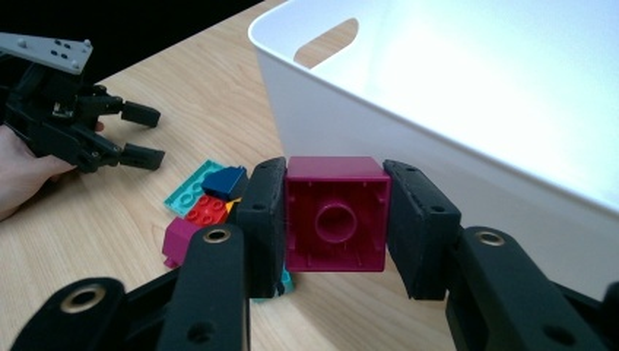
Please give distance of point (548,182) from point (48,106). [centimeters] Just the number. 37.5
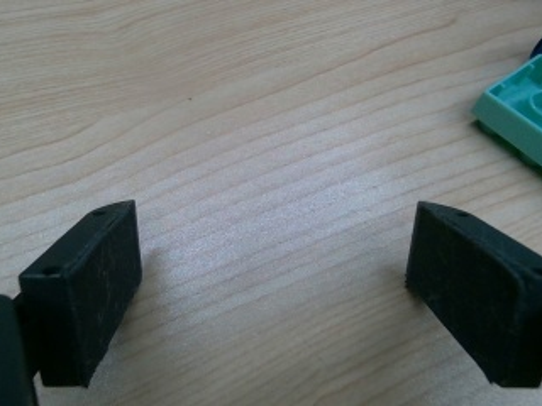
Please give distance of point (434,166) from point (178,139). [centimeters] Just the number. 8.6
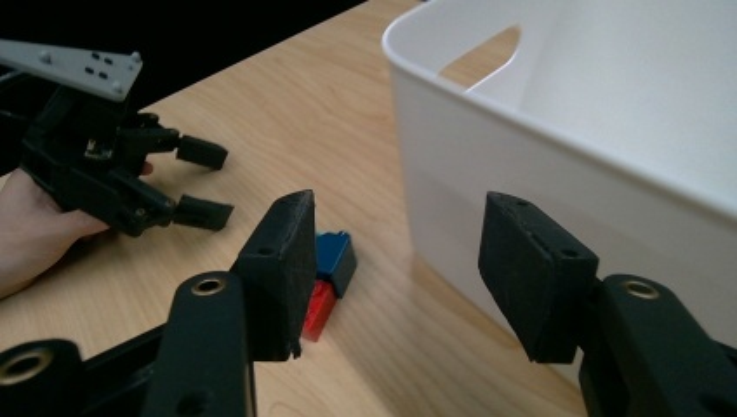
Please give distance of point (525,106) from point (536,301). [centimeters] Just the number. 24.3
